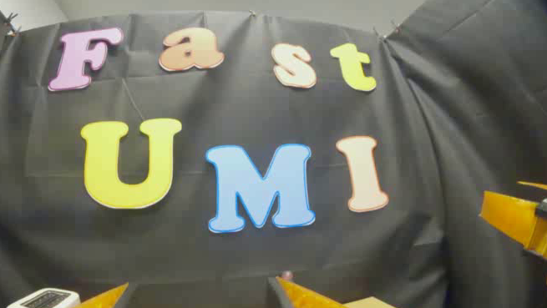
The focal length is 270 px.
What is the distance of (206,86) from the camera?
95.5 centimetres

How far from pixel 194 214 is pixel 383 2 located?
9.703 ft

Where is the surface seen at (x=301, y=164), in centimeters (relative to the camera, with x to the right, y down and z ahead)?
(9.8, 3.9, 93.4)

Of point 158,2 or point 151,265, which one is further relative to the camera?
point 158,2

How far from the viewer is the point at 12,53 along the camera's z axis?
2.401 feet

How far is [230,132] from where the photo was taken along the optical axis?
2.975ft

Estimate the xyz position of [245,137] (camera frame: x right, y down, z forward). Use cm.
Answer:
(-9.3, -6.5, 91.5)

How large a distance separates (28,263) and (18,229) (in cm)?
14.1

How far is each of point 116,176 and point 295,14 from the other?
280.4 centimetres

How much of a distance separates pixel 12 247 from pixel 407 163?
1.545 meters

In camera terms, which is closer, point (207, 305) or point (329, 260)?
point (207, 305)

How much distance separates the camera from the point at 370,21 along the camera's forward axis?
2586mm

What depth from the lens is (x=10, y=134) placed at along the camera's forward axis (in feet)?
2.046

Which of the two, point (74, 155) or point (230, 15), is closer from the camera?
point (74, 155)

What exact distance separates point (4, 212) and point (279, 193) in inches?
38.42

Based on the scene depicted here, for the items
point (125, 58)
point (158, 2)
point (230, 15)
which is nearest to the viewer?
point (125, 58)

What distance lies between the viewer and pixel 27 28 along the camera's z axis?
881 mm

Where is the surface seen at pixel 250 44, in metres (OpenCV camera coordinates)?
(-0.075, -0.553, 1.104)

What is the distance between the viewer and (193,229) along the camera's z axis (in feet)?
2.506

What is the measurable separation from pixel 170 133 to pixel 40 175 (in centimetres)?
49.3

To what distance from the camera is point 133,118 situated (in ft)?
2.691

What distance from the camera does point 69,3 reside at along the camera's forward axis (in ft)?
6.241

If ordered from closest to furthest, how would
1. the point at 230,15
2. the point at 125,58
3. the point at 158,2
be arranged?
the point at 125,58 < the point at 230,15 < the point at 158,2
